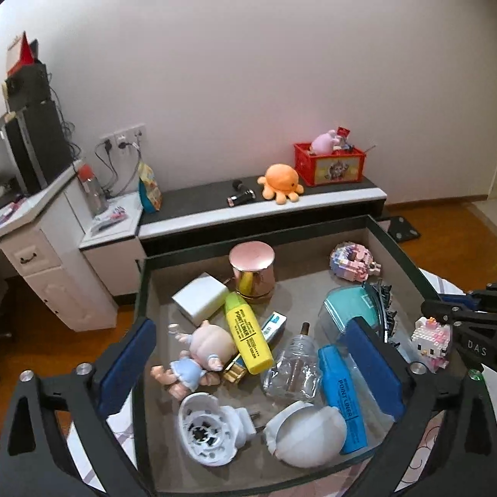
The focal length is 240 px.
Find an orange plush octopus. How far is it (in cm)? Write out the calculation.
Position in the image: (280, 180)
Edge pixels: (272, 164), (286, 200)
Size in pixels = √((286 - 272)² + (200 - 164)²) = 39 px
True size ≈ 16.7 cm
Depth = focal length · true size / size in pixels = 240 · 16.7 / 39 = 102.8 cm
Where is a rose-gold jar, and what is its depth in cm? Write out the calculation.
Position in the image: (250, 259)
Edge pixels: (249, 241), (257, 298)
Size in pixels = √((257 - 249)² + (298 - 241)²) = 58 px
True size ≈ 6.1 cm
Depth = focal length · true size / size in pixels = 240 · 6.1 / 58 = 25.2 cm
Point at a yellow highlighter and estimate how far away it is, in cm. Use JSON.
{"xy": [250, 342], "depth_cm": 18.1}
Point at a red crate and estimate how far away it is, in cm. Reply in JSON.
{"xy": [342, 166], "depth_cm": 103.6}
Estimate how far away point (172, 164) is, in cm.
108.7
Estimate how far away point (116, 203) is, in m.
1.046
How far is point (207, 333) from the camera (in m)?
0.188
